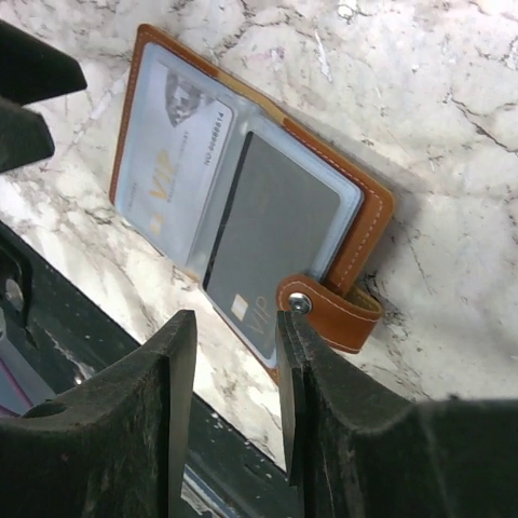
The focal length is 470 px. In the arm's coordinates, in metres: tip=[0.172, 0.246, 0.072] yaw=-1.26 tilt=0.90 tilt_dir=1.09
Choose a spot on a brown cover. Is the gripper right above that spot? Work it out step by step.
Brown cover: at (345, 313)
Spot straight below the gripper: (305, 289)
Offset right in the picture ~ 0.016 m
Offset up in the picture ~ -0.007 m
Picture right, in the arm's axes = (cos(yaw), sin(yaw)) = (cos(-1.26), sin(-1.26)) = (0.306, -0.952)
Picture up, in the arm's axes = (-sin(yaw), cos(yaw)) = (0.952, 0.306)
Move = offset right * picture right + offset up * picture up = 0.016 * (0.306, -0.952) + (-0.007) * (0.952, 0.306) = (-0.002, -0.017) m
Target = tip + move = (0.172, 0.246) + (-0.002, -0.017) = (0.170, 0.229) m
Length of the move = sqrt((-0.002)**2 + (-0.017)**2) = 0.017 m
Lined up (within 0.02 m)? 0.017 < 0.02, so yes
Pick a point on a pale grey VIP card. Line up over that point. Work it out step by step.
Pale grey VIP card: at (288, 210)
Spot straight below the gripper: (305, 289)
Offset right in the picture ~ -0.015 m
Offset up in the picture ~ 0.027 m
Picture right, in the arm's axes = (cos(yaw), sin(yaw)) = (cos(-1.26), sin(-1.26)) = (0.306, -0.952)
Picture up, in the arm's axes = (-sin(yaw), cos(yaw)) = (0.952, 0.306)
Move = offset right * picture right + offset up * picture up = -0.015 * (0.306, -0.952) + 0.027 * (0.952, 0.306) = (0.021, 0.023) m
Target = tip + move = (0.172, 0.246) + (0.021, 0.023) = (0.193, 0.269) m
Length of the move = sqrt(0.021**2 + 0.023**2) = 0.031 m
Lined up already (within 0.02 m)? 0.031 >= 0.02, so no
